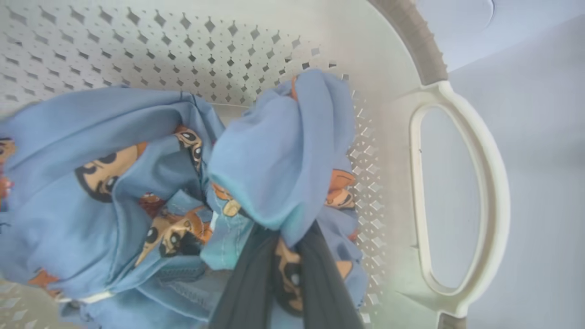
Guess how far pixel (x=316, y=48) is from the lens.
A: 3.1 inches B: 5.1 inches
B: 5.1 inches
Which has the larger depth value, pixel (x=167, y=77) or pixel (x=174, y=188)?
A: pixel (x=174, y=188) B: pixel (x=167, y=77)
B: pixel (x=167, y=77)
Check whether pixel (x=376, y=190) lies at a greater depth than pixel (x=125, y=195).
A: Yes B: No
A: Yes
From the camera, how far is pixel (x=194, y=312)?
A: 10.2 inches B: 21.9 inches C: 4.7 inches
C: 4.7 inches
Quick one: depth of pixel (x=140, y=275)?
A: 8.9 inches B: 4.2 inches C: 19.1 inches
B: 4.2 inches
